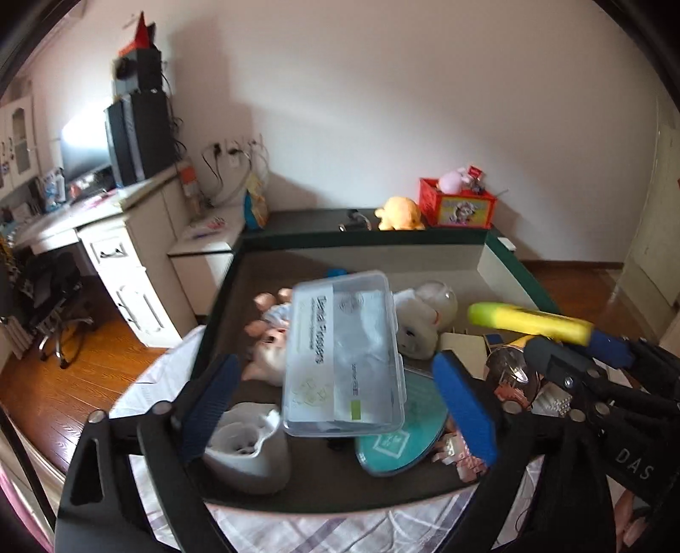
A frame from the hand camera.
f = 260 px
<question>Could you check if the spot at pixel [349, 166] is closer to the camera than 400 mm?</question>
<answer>no</answer>
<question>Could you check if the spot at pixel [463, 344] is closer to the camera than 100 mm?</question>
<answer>no</answer>
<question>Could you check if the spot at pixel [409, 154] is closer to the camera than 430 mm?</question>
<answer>no</answer>
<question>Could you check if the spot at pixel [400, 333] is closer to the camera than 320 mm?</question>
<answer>yes</answer>
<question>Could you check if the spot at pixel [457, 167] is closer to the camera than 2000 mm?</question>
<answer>yes</answer>
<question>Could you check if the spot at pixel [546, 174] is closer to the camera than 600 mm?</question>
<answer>no</answer>
